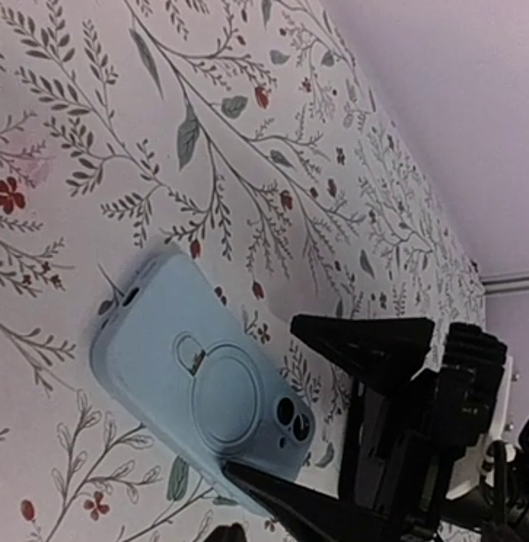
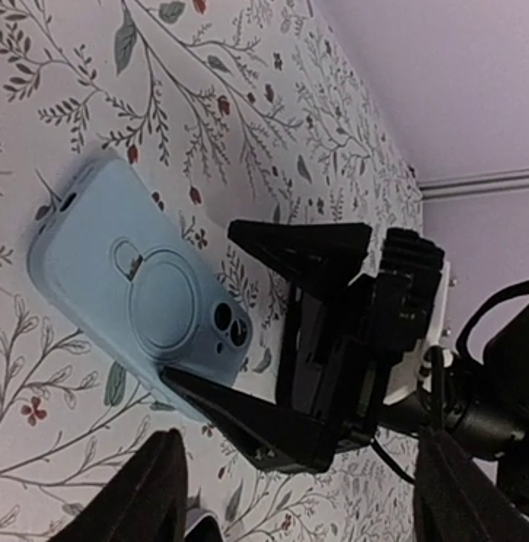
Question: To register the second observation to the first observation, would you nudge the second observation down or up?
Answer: Down

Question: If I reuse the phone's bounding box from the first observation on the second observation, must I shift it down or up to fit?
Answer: Up

